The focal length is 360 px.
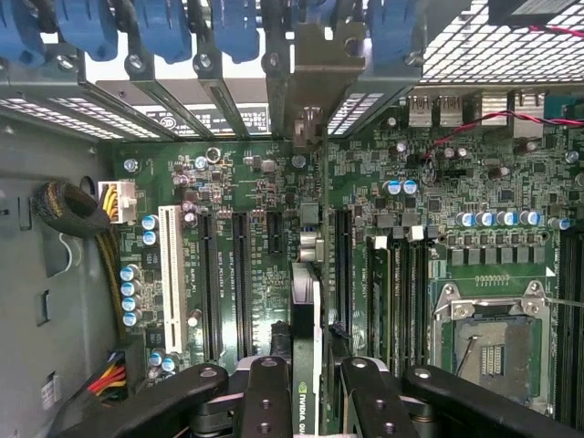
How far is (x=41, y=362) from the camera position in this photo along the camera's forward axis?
15.7 cm

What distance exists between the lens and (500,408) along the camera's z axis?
0.263ft

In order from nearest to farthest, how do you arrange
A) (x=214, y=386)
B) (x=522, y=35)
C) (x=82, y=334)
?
1. (x=214, y=386)
2. (x=522, y=35)
3. (x=82, y=334)

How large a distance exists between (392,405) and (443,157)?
6.69 inches

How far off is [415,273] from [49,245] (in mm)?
197

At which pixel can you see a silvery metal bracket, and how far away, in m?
(314,82), 0.111 m

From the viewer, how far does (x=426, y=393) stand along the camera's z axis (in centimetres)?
9.0

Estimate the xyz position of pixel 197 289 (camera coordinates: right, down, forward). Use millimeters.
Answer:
(-57, 41, 219)

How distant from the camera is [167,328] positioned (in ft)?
0.682

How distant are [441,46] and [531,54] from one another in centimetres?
4.2

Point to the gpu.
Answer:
(305, 309)

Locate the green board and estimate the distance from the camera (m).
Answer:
(255, 192), 0.217 m

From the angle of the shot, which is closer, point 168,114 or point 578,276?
point 168,114

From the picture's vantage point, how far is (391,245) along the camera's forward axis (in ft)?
0.686

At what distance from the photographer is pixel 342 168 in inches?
8.59

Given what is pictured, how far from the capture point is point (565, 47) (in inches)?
5.39

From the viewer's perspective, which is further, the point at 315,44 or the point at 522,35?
the point at 522,35

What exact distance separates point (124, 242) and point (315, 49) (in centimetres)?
16.9

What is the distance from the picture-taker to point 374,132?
21.7 cm

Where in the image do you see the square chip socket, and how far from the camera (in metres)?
(493, 338), 0.227 metres

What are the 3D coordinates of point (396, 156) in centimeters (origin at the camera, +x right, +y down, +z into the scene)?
(6.4, -4.1, 21.8)
